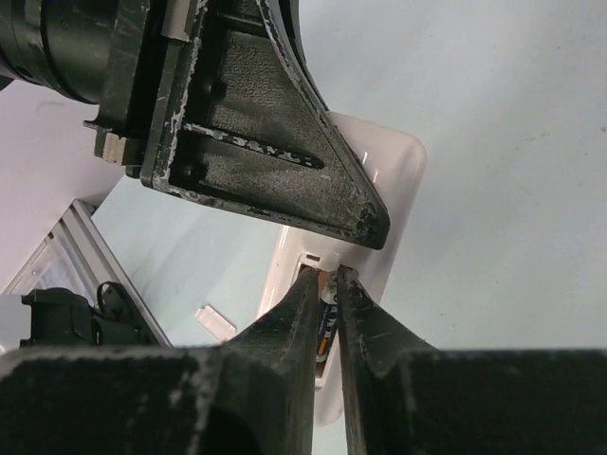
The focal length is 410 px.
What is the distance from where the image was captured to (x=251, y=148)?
140mm

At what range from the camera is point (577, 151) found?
1.138 feet

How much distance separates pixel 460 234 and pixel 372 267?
249 millimetres

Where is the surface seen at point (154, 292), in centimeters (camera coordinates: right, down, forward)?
(-19.6, 8.5, 54.8)

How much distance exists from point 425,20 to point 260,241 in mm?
328

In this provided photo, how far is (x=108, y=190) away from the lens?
739 mm

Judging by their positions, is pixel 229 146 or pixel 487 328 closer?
pixel 229 146

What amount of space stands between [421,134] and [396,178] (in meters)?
0.306

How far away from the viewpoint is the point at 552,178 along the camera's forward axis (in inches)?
13.77

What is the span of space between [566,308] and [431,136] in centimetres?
21.0

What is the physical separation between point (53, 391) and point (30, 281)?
2.606 ft

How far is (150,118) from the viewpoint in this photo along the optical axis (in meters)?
0.143

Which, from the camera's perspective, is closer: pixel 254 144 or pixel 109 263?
pixel 254 144

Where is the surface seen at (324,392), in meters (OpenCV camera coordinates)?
(0.009, 0.067, 0.163)

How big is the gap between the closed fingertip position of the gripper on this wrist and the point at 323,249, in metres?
0.012

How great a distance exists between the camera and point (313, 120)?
14.1 centimetres

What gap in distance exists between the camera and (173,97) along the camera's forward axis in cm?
13.5

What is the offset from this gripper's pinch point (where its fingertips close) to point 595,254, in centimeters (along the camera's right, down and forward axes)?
(22.9, 0.4, 16.6)

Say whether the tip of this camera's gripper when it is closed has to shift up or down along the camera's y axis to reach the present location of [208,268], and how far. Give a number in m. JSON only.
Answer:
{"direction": "down", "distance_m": 0.034}

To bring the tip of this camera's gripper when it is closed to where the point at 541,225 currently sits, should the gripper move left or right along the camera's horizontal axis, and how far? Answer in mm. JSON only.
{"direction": "right", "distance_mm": 199}

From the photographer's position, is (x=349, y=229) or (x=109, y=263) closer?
(x=349, y=229)

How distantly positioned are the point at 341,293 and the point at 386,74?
1.380ft

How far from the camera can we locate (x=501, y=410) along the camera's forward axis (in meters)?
0.030

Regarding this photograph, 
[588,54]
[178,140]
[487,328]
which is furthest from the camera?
[588,54]

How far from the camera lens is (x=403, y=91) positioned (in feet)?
1.501

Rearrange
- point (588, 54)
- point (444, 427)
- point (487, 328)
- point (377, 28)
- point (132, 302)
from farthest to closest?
point (132, 302) > point (377, 28) > point (588, 54) > point (487, 328) > point (444, 427)

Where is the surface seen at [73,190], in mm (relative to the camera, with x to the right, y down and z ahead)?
(-383, -63, 702)
